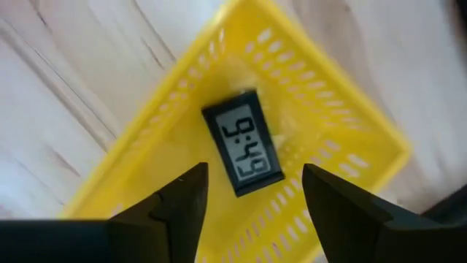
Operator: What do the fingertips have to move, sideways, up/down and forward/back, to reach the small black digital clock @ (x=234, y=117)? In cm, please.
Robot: left by 1.0 centimeters, up by 1.4 centimeters, forward by 4.3 centimeters
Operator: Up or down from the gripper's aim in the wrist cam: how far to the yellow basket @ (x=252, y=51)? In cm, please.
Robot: up by 5.2 centimeters
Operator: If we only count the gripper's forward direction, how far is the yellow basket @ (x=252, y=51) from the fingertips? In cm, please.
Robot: 5.1 centimeters
